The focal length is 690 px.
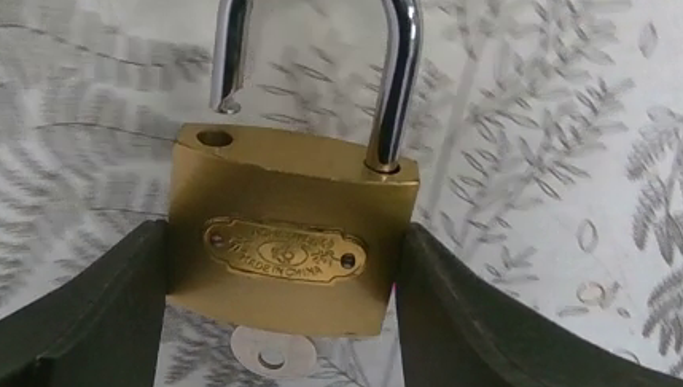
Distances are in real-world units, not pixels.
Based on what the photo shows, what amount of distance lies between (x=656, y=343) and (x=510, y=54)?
84mm

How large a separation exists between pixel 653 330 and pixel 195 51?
5.06 inches

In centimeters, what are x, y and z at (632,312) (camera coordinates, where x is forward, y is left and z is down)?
(17.2, -7.0, 2.8)

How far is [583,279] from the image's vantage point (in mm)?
168

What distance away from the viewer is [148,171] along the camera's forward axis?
0.536 feet

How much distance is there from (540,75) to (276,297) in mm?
71

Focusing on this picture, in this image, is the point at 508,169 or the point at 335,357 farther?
the point at 335,357

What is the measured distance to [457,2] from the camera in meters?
0.138

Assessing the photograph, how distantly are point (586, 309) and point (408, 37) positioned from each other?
9.0 centimetres

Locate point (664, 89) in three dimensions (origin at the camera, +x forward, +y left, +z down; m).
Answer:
(0.144, -0.066, -0.022)

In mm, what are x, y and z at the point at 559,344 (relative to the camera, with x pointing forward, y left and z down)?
(86, -26, 18)

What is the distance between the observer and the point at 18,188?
0.169 m

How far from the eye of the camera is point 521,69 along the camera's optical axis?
14.4cm

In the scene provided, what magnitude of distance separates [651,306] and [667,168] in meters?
0.037

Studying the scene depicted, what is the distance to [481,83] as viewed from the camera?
14.6cm

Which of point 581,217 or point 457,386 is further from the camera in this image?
point 581,217

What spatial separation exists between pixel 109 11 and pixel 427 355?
0.318ft

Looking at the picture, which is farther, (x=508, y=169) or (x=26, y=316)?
(x=508, y=169)

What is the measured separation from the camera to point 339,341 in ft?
0.604

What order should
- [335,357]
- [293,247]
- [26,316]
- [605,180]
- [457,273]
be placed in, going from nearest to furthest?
[26,316] → [457,273] → [293,247] → [605,180] → [335,357]

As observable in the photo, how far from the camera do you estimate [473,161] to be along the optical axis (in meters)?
0.155

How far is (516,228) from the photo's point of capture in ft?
0.535

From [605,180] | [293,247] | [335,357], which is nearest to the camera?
[293,247]
